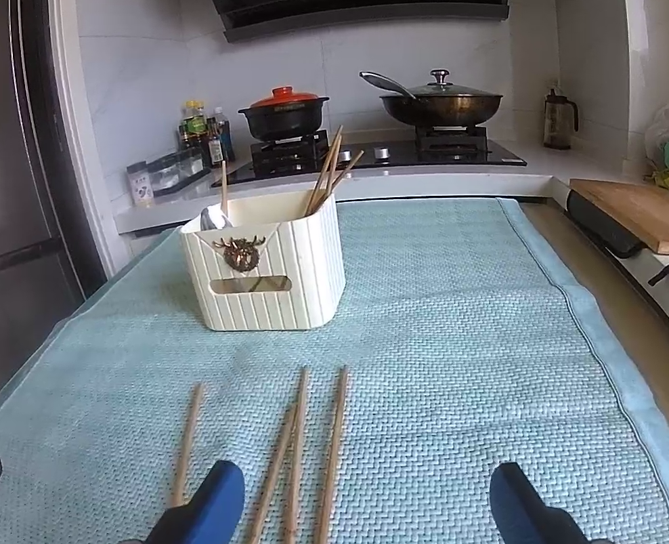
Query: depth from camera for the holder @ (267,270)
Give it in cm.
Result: Looks like 43.3 centimetres.
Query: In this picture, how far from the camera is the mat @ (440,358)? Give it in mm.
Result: Roughly 381 millimetres from the viewpoint.
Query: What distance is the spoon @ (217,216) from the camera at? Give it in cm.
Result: 51.1 centimetres or so.
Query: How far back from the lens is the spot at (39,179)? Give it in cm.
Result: It's about 88.8 centimetres away.
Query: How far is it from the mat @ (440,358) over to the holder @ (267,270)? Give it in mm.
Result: Looks like 197 millimetres.
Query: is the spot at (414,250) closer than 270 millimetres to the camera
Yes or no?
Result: No
